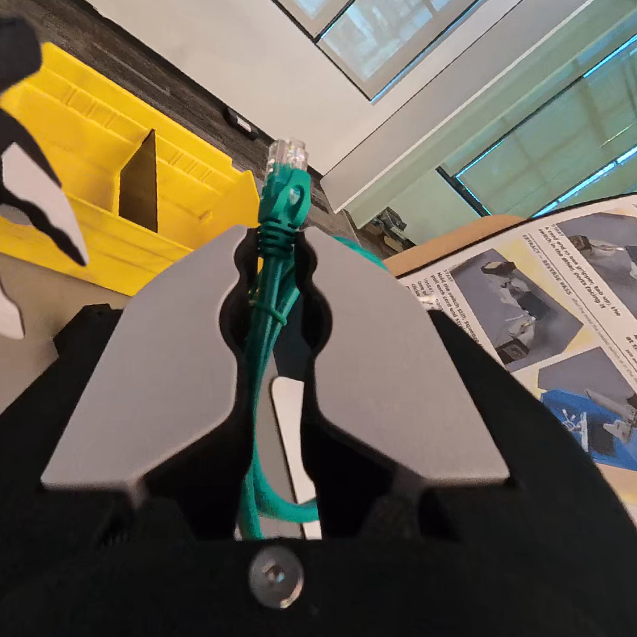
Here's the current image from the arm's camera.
### Determine whether the surface at <170, 46> is positioned farther from the camera than the surface at <319, 144>.
No

### How far does the surface at <40, 282> lie from the point of view of this shot? Round it.
Somewhere near 0.4 metres.

### i need the depth for the surface at <232, 154>
Round it.
I'd estimate 2.8 metres.

### What's the difference between how far the surface at <516, 46> is and how far the surface at <311, 616> is from the camera? Round it.
3.0 metres more distance.

### Let me know the depth of the surface at <395, 163>. Round it.
The surface at <395, 163> sits about 3.4 metres away.

